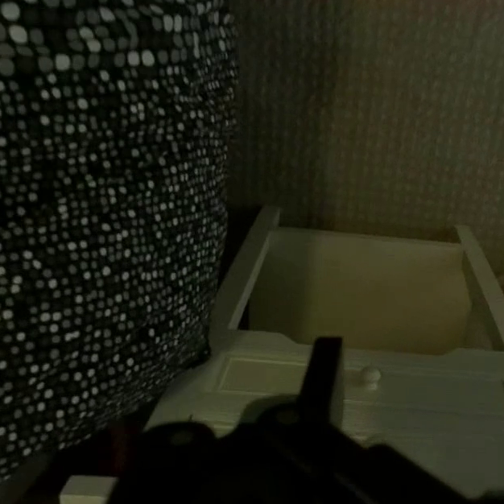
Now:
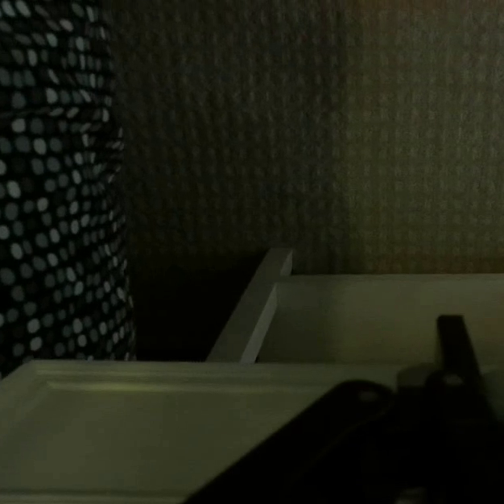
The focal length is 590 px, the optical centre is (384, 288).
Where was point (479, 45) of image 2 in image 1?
[434, 74]
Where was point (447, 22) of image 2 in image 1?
[413, 54]
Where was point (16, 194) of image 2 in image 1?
[203, 163]
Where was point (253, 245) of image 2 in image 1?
[251, 201]
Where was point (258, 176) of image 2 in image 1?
[261, 150]
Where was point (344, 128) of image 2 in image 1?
[330, 121]
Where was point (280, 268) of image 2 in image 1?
[272, 220]
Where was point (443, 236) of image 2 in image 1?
[395, 210]
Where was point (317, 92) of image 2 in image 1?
[313, 93]
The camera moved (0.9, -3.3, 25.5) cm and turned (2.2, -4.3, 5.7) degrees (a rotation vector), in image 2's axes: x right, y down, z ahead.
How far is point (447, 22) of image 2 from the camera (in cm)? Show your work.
Same point in image 1: (413, 54)
Lens distortion: small
With the camera's turn undone = (413, 54) rotated by (-2.2, 4.3, -5.7) degrees = (435, 75)
Parallax in y = 75 − 22 = 53 px
Pixels from centre = 75 − 288 = -213 px
Depth = (focal length × move down − pixels from centre × move ahead) / parallax = (590 × (-3.3) − (-213) × 25.5) / 53 = (-1947 − (-5431.5)) / 53 = 3484.5 / 53 = 65.7 cm
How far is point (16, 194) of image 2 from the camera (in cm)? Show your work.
Same point in image 1: (203, 163)
Lens distortion: small
With the camera's turn undone = (203, 163) rotated by (-2.2, 4.3, -5.7) degrees = (241, 205)
Parallax in x = 241 − 16 = 225 px
Pixels from centre = 241 − 384 = -143 px
Depth = (focal length × move right − pixels from centre × move ahead) / parallax = (590 × 0.9 − (-143) × 25.5) / 225 = (531 − (-3646.5)) / 225 = 4177.5 / 225 = 18.6 cm
